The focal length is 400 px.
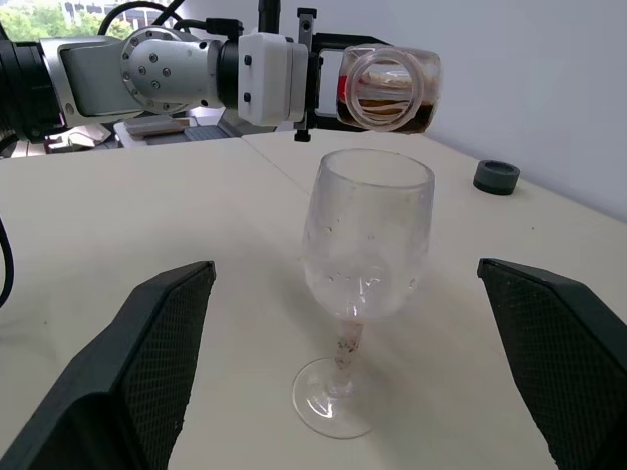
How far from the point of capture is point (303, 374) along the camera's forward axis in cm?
29.5

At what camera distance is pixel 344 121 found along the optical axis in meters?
0.235

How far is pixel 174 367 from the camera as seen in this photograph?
0.240ft

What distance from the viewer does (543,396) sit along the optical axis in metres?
0.076

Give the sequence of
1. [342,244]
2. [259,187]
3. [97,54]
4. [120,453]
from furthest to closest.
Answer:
[259,187]
[97,54]
[342,244]
[120,453]

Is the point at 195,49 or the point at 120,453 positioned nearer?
the point at 120,453

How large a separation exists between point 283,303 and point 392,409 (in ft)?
0.442

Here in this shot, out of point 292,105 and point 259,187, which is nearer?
point 292,105

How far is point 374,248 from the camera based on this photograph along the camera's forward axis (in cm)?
19.1

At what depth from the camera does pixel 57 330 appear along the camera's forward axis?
0.314 m

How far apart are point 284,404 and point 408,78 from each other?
0.223m

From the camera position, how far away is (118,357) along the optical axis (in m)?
0.060

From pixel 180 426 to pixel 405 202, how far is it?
0.445 ft

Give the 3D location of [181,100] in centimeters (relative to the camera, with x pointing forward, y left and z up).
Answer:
(26.7, 9.1, 9.2)

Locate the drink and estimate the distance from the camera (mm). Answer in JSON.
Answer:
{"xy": [385, 107], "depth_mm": 215}

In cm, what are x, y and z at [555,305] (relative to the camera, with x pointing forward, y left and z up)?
(7.4, -4.5, -1.3)

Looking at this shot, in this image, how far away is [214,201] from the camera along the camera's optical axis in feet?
1.711

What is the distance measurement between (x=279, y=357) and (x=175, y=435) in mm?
241
